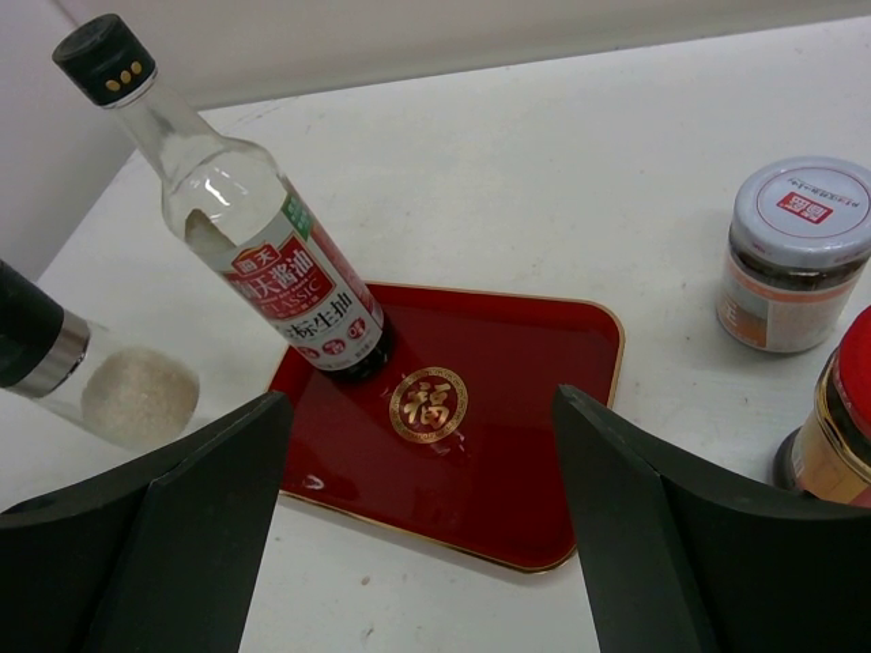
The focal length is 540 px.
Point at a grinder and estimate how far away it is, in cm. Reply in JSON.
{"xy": [82, 374], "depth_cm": 27.6}
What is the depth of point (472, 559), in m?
0.300
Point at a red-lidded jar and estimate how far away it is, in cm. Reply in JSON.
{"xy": [837, 423], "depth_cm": 17.6}
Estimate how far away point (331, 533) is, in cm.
33.6
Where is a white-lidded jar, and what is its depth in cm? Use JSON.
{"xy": [796, 250], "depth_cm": 23.5}
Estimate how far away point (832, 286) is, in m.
0.249
